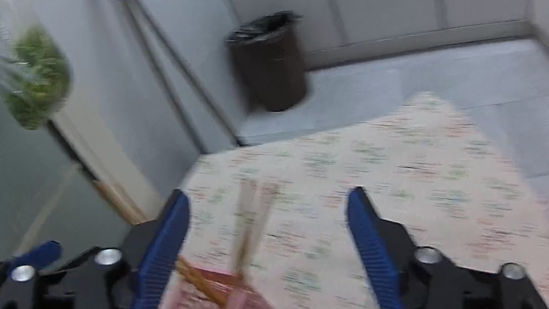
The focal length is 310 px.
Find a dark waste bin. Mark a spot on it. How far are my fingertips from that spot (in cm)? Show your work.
Where the fingertips would meet: pixel (271, 203), depth: about 12.9 cm
Dark waste bin: pixel (264, 48), depth: about 100.8 cm
Forward = object depth - fingertip depth = 100.8 - 12.9 = 87.9 cm
Right of the fingertips: about -1.5 cm
Down from the fingertips: about -26.2 cm
Distance = sqrt(forward^2 + right^2 + down^2) = sqrt(87.9^2 + (-1.5)^2 + (-26.2)^2) = 91.7 cm
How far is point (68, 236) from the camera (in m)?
0.380
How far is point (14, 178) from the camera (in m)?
0.321
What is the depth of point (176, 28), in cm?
89.0
